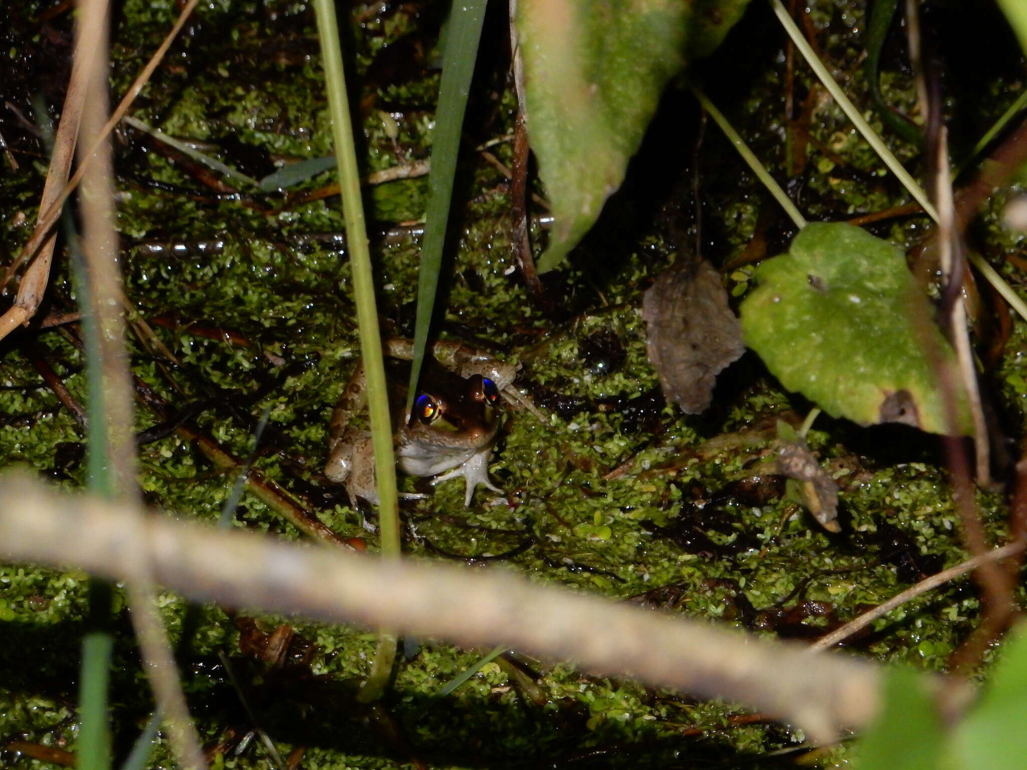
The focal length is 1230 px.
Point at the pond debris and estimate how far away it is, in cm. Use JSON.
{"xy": [689, 334], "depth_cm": 26.8}
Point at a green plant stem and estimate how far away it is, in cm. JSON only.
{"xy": [750, 157], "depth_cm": 27.0}
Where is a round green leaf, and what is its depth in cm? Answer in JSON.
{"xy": [852, 332], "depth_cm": 23.4}
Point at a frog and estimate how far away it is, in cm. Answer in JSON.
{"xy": [430, 422], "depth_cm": 33.0}
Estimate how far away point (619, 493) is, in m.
0.306
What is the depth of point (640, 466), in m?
0.309
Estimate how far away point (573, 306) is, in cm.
33.5
